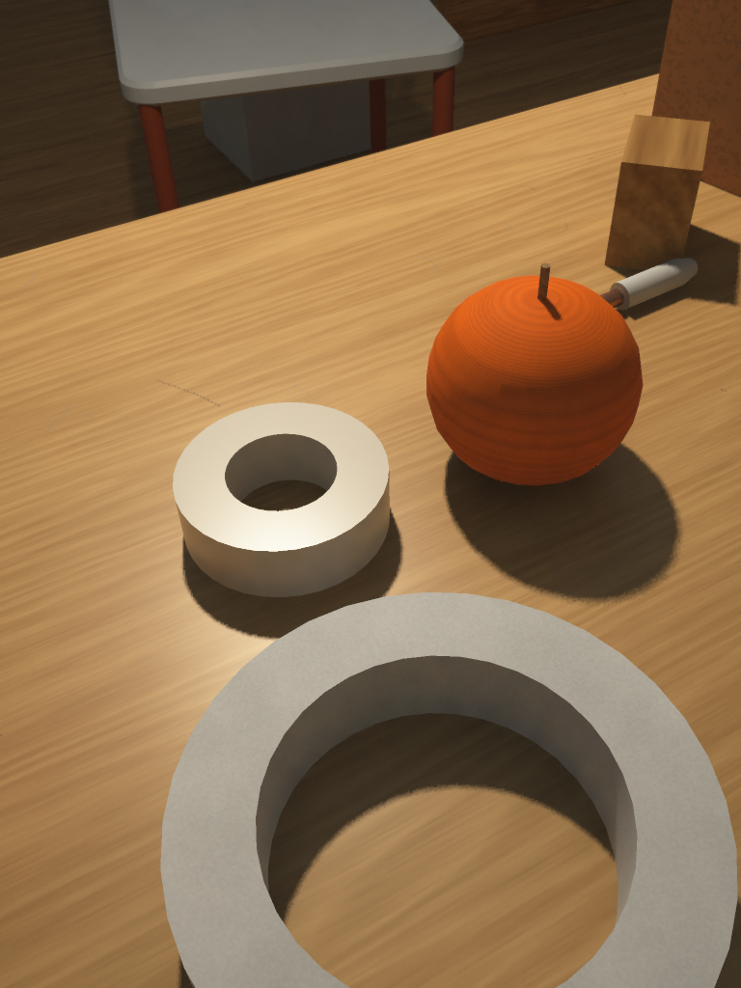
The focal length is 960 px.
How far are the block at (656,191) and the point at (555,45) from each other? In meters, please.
2.33m.
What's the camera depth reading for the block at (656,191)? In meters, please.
0.35m.
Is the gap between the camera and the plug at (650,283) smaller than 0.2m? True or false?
False.
